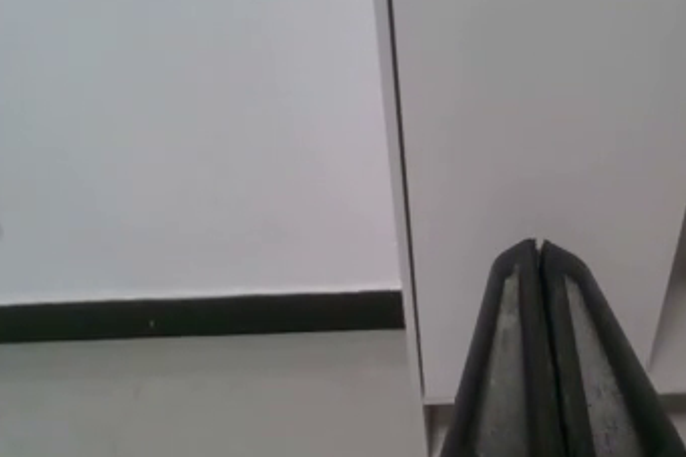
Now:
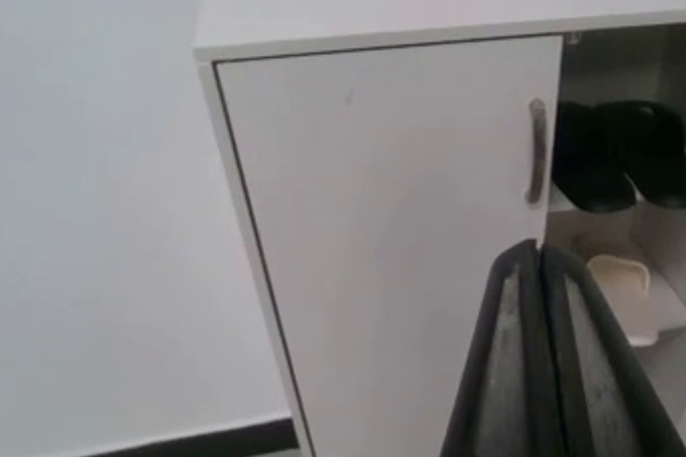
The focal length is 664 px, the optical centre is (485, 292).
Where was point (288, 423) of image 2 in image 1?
[398, 296]
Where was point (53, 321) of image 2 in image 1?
[163, 126]
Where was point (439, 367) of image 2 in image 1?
[585, 156]
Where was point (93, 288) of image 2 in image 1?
[206, 91]
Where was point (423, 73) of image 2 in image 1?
out of view
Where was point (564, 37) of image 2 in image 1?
out of view
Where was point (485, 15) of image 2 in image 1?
out of view
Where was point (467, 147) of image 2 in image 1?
out of view
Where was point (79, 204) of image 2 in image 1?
out of view
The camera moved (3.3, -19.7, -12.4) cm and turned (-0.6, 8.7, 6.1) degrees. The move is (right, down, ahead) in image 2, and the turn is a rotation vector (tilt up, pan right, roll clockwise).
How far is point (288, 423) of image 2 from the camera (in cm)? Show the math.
Match in image 1: (398, 296)
Lens distortion: small
Without the rotation = (398, 296) rotated by (0.6, -8.7, -6.1) degrees = (293, 304)
Disparity in y = 304 − 423 = -119 px
Pixels from centre = 304 − 292 = 12 px
Depth = (focal length × move down − pixels from centre × move ahead) / disparity = (664 × (-19.7) − 12 × (-12.4)) / (-119) = (-13080.8 − (-148.8)) / (-119) = -12932 / (-119) = 108.7 cm
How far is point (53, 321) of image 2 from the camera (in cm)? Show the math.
Match in image 1: (163, 126)
Lens distortion: small
Without the rotation = (163, 126) rotated by (0.6, -8.7, -6.1) degrees = (8, 147)
Disparity in y = 147 − 321 = -174 px
Pixels from centre = 147 − 292 = -145 px
Depth = (focal length × move down − pixels from centre × move ahead) / disparity = (664 × (-19.7) − (-145) × (-12.4)) / (-174) = (-13080.8 − 1798) / (-174) = -14878.8 / (-174) = 85.5 cm
